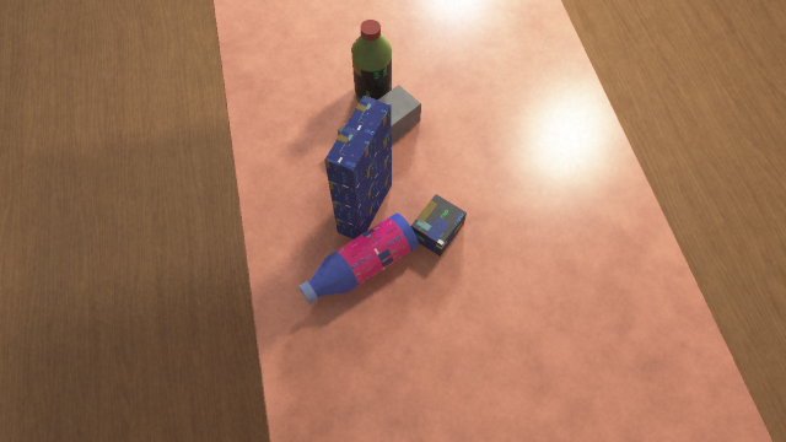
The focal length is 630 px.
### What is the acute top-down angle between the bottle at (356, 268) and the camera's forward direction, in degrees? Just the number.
55

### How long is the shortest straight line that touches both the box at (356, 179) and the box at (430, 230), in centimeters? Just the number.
6

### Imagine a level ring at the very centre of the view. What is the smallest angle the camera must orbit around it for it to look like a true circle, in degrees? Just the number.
27

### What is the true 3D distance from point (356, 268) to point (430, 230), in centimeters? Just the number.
12

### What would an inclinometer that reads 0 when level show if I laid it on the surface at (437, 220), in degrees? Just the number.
0

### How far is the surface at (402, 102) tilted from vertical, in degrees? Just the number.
90

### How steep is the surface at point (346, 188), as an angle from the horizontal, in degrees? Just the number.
90

